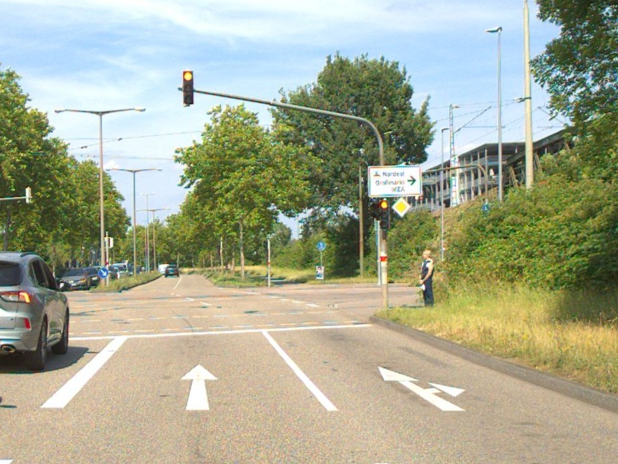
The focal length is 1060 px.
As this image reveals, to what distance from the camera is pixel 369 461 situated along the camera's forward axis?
330 inches

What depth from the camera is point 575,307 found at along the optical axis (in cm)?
2358

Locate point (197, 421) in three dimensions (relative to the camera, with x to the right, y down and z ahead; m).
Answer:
(-1.10, 1.77, 10.28)

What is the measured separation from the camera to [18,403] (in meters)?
11.4

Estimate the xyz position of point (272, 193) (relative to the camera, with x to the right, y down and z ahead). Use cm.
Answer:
(-258, -262, 7469)

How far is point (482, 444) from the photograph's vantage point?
928cm

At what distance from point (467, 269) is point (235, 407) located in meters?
22.7

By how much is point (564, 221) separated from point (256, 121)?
49.6 meters

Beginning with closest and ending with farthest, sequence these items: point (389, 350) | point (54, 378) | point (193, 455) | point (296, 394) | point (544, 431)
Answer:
point (193, 455) → point (544, 431) → point (296, 394) → point (54, 378) → point (389, 350)

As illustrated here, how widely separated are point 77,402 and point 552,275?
17027 mm

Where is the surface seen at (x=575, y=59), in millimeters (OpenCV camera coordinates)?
(4411, -2722, 18140)

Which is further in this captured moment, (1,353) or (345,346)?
(345,346)

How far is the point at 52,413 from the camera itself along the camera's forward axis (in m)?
10.5

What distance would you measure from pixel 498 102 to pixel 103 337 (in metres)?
26.6

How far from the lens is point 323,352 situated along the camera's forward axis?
60.2 ft

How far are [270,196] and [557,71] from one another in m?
57.2

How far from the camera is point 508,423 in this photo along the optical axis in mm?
10507

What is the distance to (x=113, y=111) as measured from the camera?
62.0 meters

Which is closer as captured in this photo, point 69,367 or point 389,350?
point 69,367

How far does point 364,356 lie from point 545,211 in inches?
720

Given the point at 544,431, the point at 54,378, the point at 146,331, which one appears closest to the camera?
the point at 544,431

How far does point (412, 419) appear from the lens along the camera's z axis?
10.8 meters
